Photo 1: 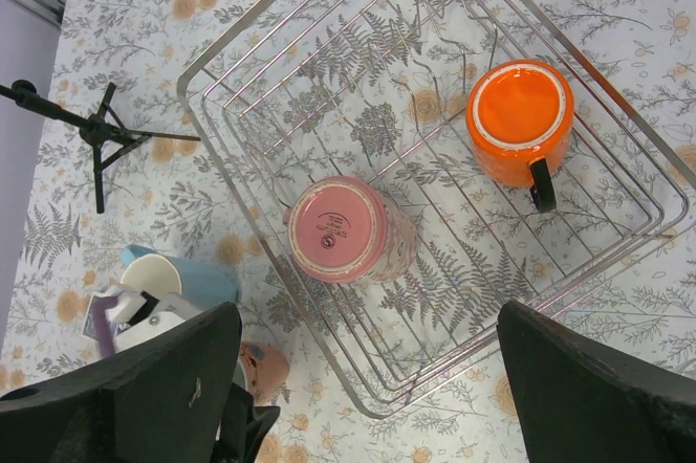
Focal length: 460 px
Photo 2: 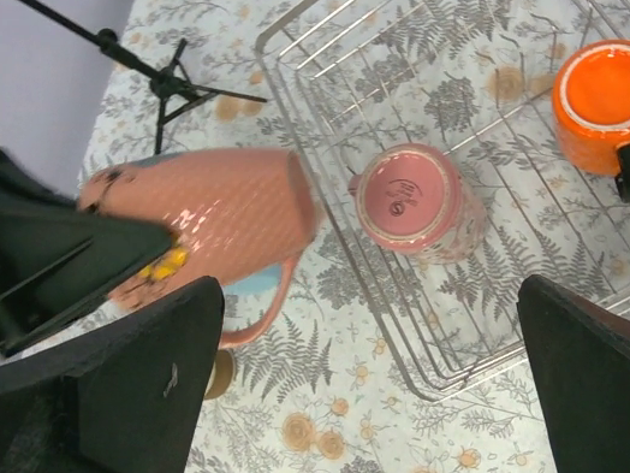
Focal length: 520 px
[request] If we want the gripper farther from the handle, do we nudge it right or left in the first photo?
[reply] Left.
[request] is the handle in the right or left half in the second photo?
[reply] Right.
